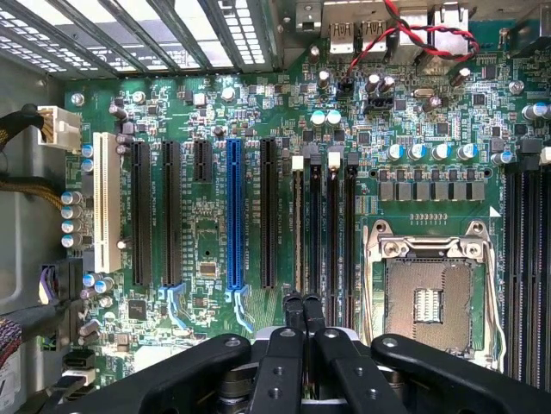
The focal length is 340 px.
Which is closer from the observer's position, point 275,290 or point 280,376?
point 280,376

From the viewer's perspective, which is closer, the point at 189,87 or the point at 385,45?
the point at 385,45

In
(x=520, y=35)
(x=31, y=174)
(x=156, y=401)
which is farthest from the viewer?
(x=31, y=174)

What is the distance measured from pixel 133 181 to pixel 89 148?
0.04 m

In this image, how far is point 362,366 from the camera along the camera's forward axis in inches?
3.44

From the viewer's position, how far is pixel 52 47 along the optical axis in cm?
17.7

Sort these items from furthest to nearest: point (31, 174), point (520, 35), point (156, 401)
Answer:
point (31, 174), point (520, 35), point (156, 401)

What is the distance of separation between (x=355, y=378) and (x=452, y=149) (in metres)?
0.17

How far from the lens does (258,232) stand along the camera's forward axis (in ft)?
0.69

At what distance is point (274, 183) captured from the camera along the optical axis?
0.20 meters

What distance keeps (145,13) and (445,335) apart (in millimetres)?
232

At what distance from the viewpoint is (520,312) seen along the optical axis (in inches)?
7.75

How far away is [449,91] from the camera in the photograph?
0.656ft

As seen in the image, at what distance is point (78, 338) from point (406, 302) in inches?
8.08

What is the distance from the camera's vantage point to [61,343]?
0.20 metres

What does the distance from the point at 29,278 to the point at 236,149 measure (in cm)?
14.7

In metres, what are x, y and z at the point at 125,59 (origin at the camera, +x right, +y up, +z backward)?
(-0.086, 0.087, -0.193)

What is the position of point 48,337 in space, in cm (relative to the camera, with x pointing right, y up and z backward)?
(-12.9, -7.2, -19.1)

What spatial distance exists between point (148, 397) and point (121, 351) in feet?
0.56

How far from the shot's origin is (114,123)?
21.8 cm

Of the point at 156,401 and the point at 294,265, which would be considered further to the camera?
the point at 294,265

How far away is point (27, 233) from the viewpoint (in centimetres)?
20.1

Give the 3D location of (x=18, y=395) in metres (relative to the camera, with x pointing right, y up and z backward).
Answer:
(-0.154, -0.111, -0.201)
